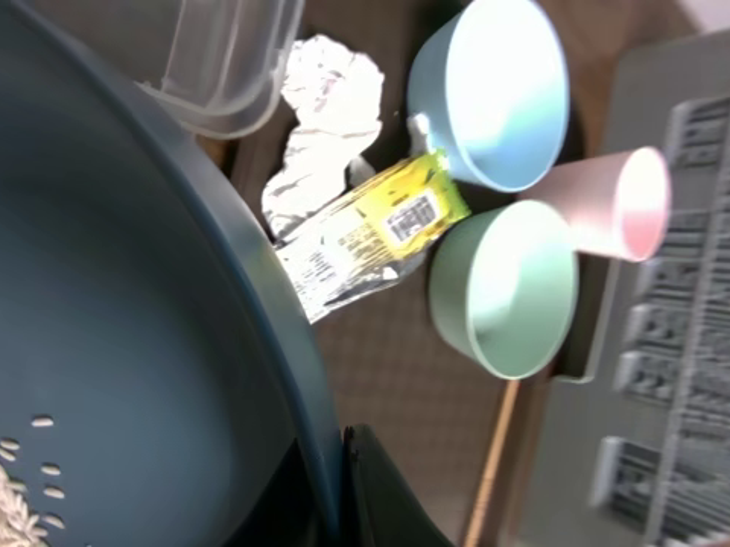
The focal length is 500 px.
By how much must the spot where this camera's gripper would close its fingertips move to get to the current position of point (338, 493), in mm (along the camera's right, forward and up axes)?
(4, -28, 4)

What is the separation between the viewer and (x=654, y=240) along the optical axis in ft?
1.195

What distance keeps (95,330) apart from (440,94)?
22.4 cm

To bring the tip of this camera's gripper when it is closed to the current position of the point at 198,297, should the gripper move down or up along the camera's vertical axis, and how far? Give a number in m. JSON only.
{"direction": "up", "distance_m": 0.029}

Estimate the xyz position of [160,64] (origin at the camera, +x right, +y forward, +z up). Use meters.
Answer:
(-0.095, 0.221, 0.097)

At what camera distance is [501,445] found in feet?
1.344

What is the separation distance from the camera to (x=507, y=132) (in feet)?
1.177

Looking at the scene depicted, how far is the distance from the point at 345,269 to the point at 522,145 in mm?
168

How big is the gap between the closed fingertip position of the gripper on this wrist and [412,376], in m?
0.256

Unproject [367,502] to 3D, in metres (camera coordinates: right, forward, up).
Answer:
(0.000, 0.062, -0.029)

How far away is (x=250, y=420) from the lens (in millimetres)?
113

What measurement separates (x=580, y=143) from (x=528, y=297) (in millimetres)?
161

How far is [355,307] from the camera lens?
30.9 centimetres

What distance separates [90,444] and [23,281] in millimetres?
47

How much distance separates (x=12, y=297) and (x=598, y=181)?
0.335 metres

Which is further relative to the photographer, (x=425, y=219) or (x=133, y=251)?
(x=425, y=219)

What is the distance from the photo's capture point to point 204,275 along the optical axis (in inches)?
4.13

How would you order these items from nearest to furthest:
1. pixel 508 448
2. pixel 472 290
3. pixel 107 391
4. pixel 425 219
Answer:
pixel 107 391 → pixel 425 219 → pixel 472 290 → pixel 508 448

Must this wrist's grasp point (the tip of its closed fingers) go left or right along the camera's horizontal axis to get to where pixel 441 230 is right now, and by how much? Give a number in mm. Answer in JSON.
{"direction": "right", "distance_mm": 50}

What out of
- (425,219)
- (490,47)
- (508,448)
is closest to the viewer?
(425,219)

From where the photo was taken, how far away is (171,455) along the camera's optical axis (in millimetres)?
123

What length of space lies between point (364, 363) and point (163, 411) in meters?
0.203

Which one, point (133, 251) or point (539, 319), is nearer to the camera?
point (133, 251)

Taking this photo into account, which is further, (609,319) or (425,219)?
(609,319)

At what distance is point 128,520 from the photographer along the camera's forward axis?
131mm

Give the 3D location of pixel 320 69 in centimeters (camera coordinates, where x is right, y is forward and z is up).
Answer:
(-2.4, 25.6, 10.7)

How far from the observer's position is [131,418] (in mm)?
124
